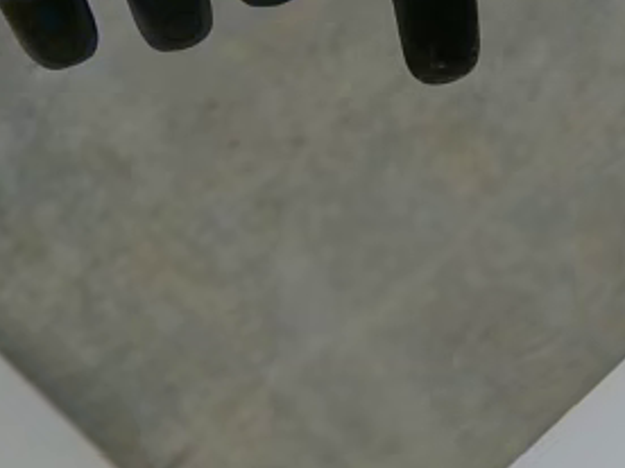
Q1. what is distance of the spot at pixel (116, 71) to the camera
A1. About 50.3 centimetres.

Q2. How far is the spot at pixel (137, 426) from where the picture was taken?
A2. About 51.4 centimetres.

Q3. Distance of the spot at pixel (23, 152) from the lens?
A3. About 50.7 centimetres.

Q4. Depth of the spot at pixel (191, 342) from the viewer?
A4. About 51.0 centimetres.

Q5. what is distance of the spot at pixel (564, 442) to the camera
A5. About 48.1 centimetres.

